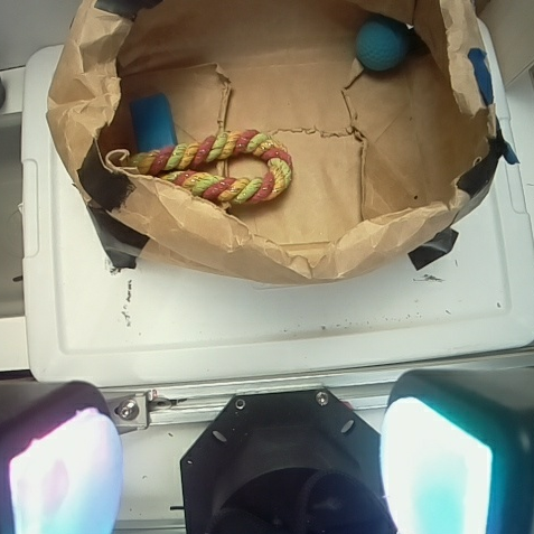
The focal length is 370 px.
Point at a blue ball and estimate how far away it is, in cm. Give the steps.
Pixel: (382, 41)
Edges: (357, 36), (406, 52)
Apparent span = √((406 - 357)² + (52 - 36)²) = 52 px
True span ≈ 3.9 cm
Distance from the camera = focal length × true span / apparent span = 370 × 3.9 / 52 = 27.8 cm
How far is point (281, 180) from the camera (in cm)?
26.4
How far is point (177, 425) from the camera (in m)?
0.27
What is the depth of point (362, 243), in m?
0.16
